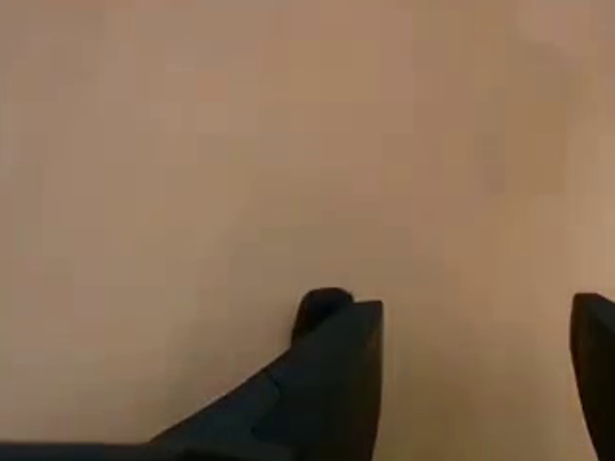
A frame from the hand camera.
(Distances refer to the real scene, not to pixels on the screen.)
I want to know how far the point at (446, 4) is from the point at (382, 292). Approximately 0.072 m
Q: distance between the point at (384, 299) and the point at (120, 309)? Approximately 0.044 m
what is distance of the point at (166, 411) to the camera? Approximately 0.099 m
